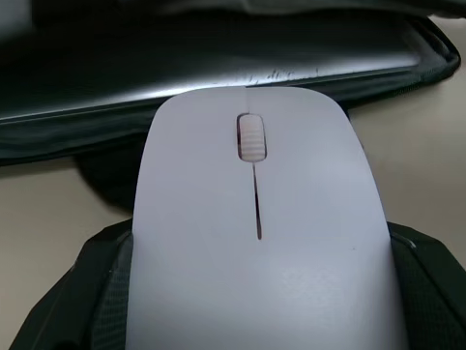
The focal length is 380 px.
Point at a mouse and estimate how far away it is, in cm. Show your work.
Position in the image: (266, 316)
Edges: (132, 254), (391, 254)
Size in the image = 391 - 132 = 259 px
Physical size ~ 5.5 cm
Distance from the camera = focal length * physical size / size in the image = 380 * 5.5 / 259 = 8.1 cm
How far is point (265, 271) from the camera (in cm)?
7.7
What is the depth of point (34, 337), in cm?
6.0
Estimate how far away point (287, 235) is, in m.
0.081
